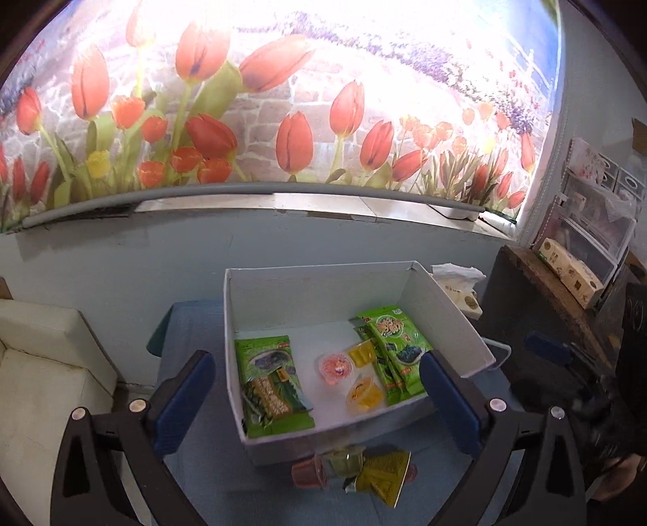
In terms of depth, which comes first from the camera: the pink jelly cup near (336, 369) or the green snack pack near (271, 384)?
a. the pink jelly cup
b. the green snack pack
b.

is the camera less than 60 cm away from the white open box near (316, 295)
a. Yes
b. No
a.

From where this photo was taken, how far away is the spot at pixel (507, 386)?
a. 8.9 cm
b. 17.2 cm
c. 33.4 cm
c.

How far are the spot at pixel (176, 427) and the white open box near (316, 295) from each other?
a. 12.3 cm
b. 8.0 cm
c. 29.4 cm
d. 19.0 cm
c.

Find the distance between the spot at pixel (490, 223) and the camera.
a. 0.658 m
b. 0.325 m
a.

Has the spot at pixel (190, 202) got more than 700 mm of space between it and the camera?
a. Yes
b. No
b.

